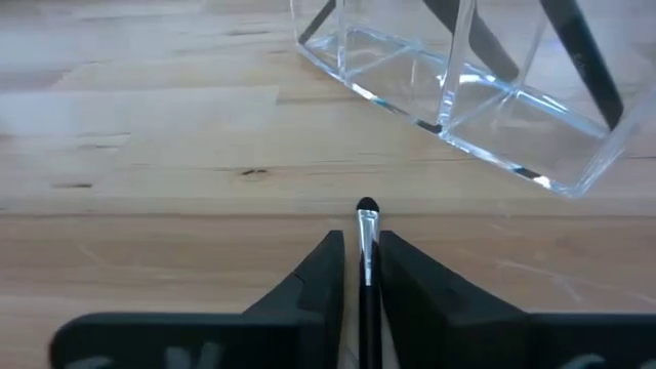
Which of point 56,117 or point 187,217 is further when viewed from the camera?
point 56,117

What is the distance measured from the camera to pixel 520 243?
119 millimetres

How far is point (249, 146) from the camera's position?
0.527 feet

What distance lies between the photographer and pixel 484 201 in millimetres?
131

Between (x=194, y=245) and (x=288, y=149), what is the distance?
2.36 inches

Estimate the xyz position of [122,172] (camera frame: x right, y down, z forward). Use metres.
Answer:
(-0.097, -0.006, 0.156)

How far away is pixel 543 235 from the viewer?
0.395 ft

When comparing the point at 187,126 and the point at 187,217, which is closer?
the point at 187,217

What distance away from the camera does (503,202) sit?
13.0cm

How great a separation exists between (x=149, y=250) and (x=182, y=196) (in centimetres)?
2.7

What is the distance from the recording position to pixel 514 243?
119 mm

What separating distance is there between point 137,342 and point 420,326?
54 mm

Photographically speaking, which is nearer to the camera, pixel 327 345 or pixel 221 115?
pixel 327 345

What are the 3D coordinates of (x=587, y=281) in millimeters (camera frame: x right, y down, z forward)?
(85, 31, 109)

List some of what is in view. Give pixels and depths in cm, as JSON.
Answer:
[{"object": "handle", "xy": [365, 269], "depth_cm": 10.4}]

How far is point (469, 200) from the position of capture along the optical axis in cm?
13.2

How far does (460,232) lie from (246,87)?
0.445 ft

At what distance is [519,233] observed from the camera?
0.398 feet
